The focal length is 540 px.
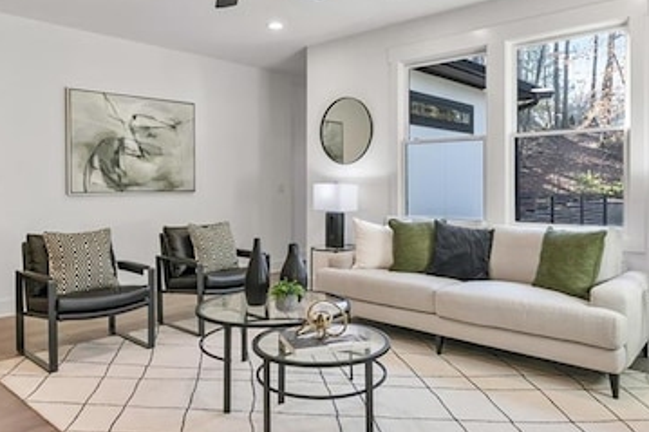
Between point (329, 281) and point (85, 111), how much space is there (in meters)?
2.94

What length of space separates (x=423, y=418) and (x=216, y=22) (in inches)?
152

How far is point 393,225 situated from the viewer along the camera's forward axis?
4.54 metres

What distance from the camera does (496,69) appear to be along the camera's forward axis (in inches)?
173

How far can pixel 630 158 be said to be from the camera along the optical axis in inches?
146

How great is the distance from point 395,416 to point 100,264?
2.37 metres

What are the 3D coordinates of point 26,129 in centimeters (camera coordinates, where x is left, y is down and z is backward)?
(270, -80, -495)

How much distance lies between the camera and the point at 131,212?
5730 millimetres

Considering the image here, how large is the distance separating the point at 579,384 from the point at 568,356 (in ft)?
0.74

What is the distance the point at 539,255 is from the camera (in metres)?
3.70

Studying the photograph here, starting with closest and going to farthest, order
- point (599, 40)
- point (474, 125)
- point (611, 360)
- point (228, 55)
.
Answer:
point (611, 360) → point (599, 40) → point (474, 125) → point (228, 55)

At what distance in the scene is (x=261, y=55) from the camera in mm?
6197

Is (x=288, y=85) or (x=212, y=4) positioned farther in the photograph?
(x=288, y=85)

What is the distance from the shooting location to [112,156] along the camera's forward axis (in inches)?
217

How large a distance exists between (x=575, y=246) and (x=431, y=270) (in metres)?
1.12

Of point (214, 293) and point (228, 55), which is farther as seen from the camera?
point (228, 55)

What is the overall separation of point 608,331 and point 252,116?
4949 mm

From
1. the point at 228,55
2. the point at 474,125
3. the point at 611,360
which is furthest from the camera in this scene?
the point at 228,55

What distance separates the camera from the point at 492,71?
14.4ft

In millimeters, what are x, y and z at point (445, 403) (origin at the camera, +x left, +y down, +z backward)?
(-648, 992, -2934)

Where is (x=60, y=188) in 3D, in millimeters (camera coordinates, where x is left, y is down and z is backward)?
(2493, -269, -5197)

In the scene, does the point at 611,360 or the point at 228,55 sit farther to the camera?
the point at 228,55

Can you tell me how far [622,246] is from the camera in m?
3.72
